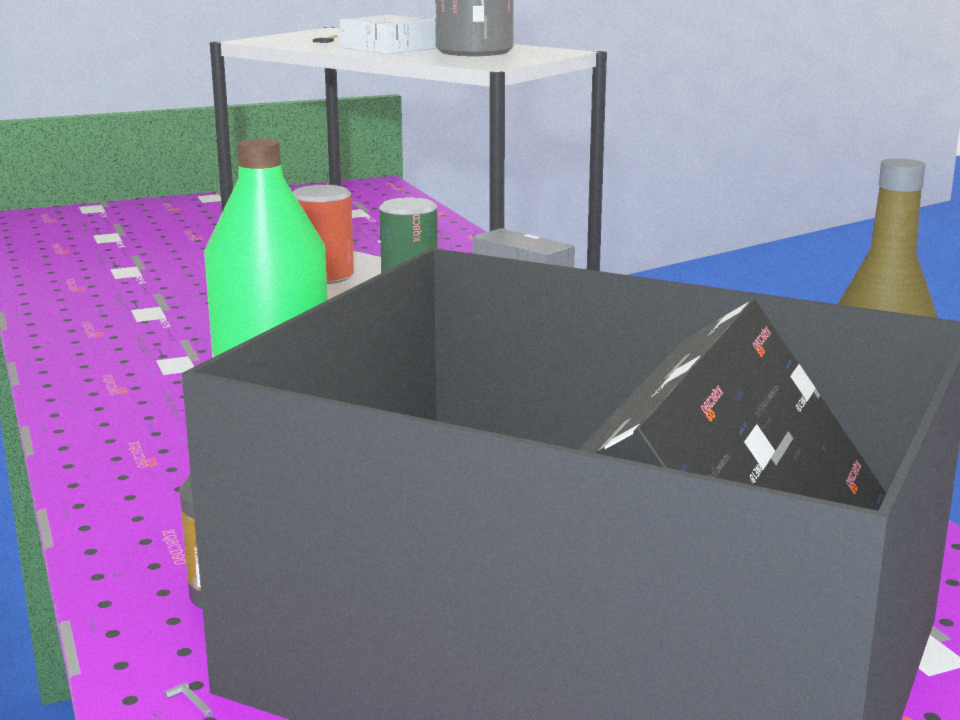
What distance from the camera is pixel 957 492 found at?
3.110 m

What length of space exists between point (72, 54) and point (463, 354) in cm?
269.5

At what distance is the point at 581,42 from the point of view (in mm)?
4356

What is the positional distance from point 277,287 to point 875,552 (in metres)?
0.484

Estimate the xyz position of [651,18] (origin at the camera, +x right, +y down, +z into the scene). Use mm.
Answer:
(595, -1186, 4509)

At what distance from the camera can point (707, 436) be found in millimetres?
706

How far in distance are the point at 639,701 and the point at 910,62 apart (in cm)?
523.7

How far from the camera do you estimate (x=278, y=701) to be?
80.5 centimetres

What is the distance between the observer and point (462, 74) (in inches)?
51.78

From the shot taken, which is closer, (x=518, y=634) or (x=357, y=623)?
(x=518, y=634)

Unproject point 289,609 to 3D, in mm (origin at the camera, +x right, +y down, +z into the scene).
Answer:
(-114, 149, 775)

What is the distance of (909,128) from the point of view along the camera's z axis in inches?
218.25

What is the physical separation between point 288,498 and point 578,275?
0.306 metres

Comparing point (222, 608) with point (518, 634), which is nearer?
point (518, 634)

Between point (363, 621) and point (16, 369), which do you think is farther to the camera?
point (16, 369)

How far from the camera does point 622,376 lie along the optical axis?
0.958m

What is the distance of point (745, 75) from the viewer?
4863mm
